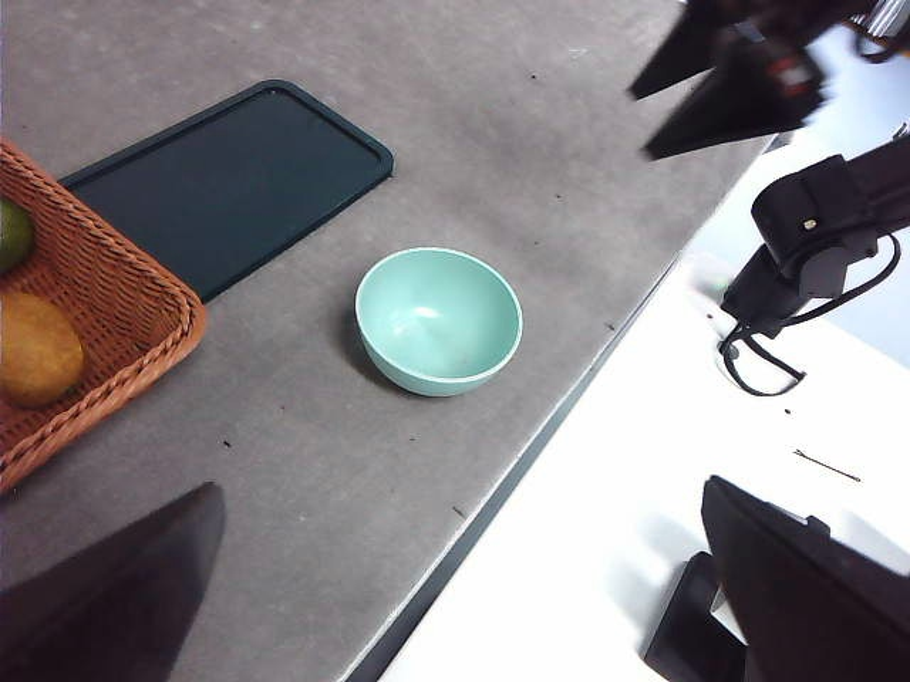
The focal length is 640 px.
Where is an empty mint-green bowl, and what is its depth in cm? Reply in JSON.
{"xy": [437, 318], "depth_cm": 51.8}
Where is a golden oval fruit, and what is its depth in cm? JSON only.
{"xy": [36, 348], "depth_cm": 37.6}
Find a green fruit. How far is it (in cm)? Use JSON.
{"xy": [13, 236], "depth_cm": 42.5}
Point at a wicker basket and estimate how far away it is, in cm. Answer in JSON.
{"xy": [113, 284], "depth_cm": 43.0}
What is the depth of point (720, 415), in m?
0.520
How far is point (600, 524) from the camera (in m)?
0.445
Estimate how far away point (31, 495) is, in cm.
38.1
